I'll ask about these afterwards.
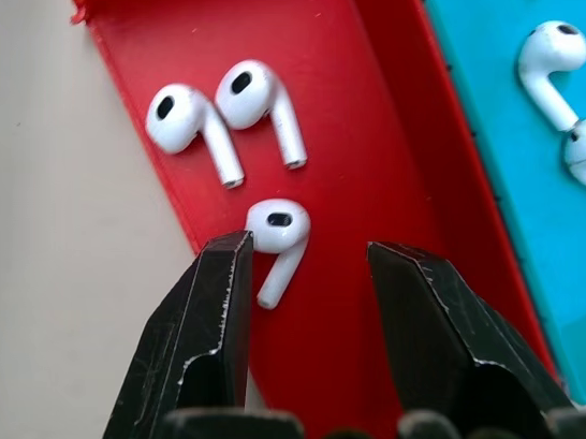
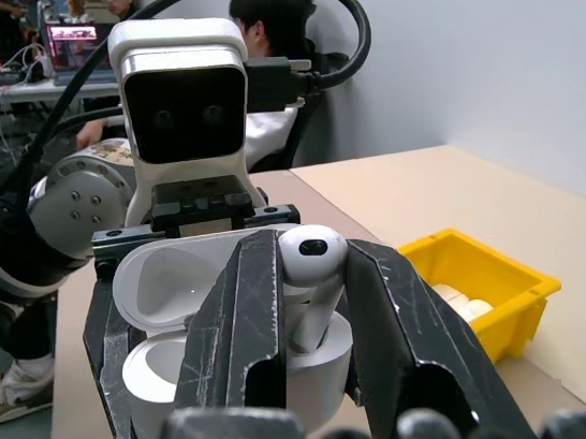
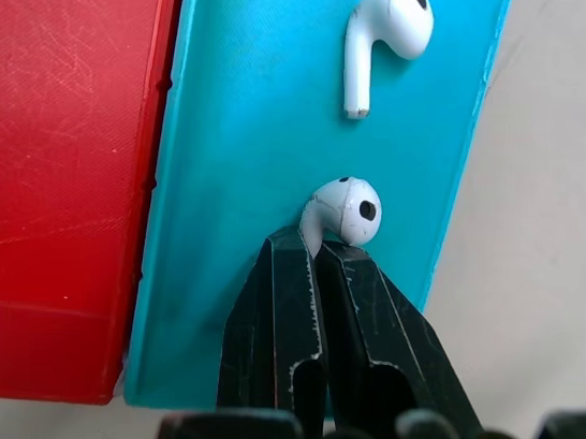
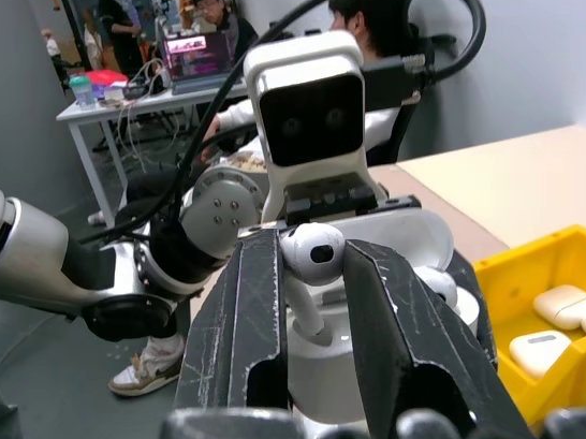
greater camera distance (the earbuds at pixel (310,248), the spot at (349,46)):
the spot at (349,46)
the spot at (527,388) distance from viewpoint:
29.6 cm
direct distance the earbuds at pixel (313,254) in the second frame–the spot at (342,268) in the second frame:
0.8 cm
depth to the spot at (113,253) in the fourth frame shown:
31.9 cm
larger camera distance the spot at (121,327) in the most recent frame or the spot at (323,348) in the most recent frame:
the spot at (121,327) in the most recent frame
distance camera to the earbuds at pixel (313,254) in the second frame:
9.1 cm
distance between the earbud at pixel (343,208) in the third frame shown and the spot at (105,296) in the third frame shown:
5.4 cm
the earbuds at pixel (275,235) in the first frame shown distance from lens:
11.4 cm
